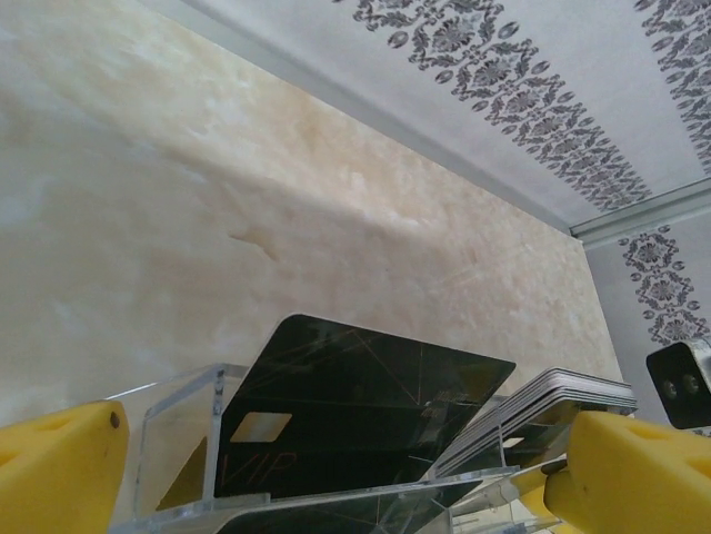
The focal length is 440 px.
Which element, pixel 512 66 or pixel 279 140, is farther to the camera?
pixel 512 66

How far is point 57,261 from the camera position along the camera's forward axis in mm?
151

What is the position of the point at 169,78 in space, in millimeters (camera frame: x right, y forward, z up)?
(-86, 208, 92)

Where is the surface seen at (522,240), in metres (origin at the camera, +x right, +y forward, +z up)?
(0.193, 0.483, 0.033)

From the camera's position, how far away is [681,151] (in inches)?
20.60

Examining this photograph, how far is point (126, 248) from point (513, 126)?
385mm

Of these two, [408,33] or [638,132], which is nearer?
[408,33]

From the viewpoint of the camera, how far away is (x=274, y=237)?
0.226 meters

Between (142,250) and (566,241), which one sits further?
(566,241)

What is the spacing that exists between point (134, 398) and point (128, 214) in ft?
0.236

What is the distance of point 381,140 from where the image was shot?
1.089ft

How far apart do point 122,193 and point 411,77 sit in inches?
9.90

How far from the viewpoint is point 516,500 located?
0.642 ft

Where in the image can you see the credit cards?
(357,413)

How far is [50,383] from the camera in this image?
0.456ft

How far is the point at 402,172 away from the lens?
0.340 metres

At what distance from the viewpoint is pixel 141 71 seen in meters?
0.198

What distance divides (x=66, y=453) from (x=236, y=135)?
0.185 metres
